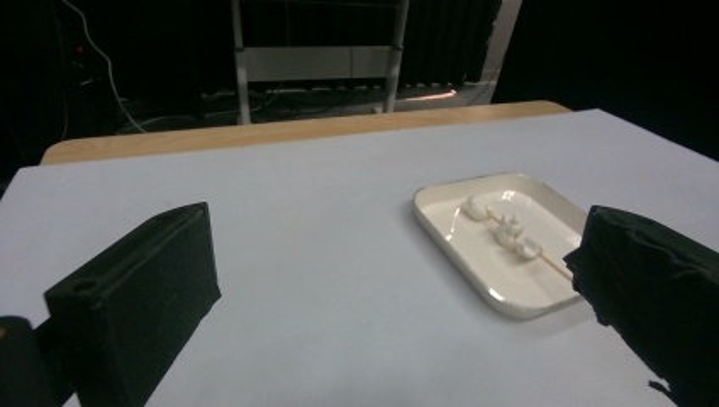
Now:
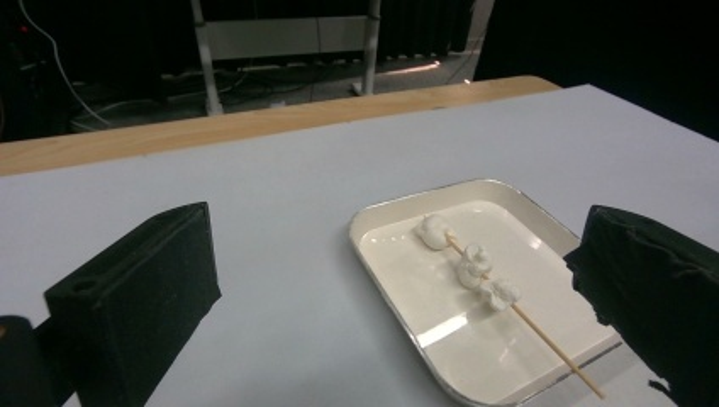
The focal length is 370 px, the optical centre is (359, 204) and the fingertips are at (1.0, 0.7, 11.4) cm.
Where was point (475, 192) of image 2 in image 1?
[507, 182]
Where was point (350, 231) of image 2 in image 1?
[415, 203]
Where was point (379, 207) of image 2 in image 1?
[434, 187]
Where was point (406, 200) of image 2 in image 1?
[454, 184]
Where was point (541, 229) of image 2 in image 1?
[563, 214]
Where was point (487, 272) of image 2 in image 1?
[520, 232]
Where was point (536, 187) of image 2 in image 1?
[556, 184]
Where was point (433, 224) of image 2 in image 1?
[476, 200]
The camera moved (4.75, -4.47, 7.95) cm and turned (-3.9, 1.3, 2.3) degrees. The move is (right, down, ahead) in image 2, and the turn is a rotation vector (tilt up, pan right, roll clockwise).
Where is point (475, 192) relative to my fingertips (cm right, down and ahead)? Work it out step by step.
Match in image 1: (507, 182)
Lens distortion: small
Corrected for the turn = (507, 182) rotated by (3.9, -1.3, -2.3) degrees = (497, 151)
Parallax in y = 151 − 192 = -41 px
Pixels from centre = 151 − 204 = -53 px
Depth = (focal length × move down − pixels from centre × move ahead) ÷ parallax = (370 × (-4.47) − (-53) × 7.95) ÷ (-41) = (-1653.9 − (-421.35)) ÷ (-41) = -1232.55 ÷ (-41) = 30.1 cm
Right of the camera = (x − centre x) × depth ÷ focal length = (475 − 359) × 30.1 ÷ 370 = 9.4 cm
Down from the camera = (y − centre y) × depth ÷ focal length = (192 − 204) × 30.1 ÷ 370 = -1.0 cm
Offset = (right, down, depth) − fingertips = (9.4, -1.0, 30.1) − (1.0, 0.7, 11.4) = (8.4, -1.7, 18.7) cm
Between the fingers? no
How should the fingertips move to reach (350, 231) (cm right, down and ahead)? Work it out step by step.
Match in image 1: (415, 203)
Lens distortion: small
Corrected for the turn = (415, 203) rotated by (3.9, -1.3, -2.3) degrees = (406, 176)
Parallax in x = 406 − 350 = 56 px
Pixels from centre = 406 − 359 = 47 px
Depth = (focal length × move right − pixels from centre × move ahead) ÷ parallax = (370 × 4.75 − 47 × 7.95) ÷ 56 = (1757.5 − 373.65) ÷ 56 = 1383.85 ÷ 56 = 24.7 cm
Right of the camera = (x − centre x) × depth ÷ focal length = (350 − 359) × 24.7 ÷ 370 = -0.6 cm
Down from the camera = (y − centre y) × depth ÷ focal length = (231 − 204) × 24.7 ÷ 370 = 1.8 cm
Offset = (right, down, depth) − fingertips = (-0.6, 1.8, 24.7) − (1.0, 0.7, 11.4) = (-1.6, 1.1, 13.3) cm
Between the fingers? no
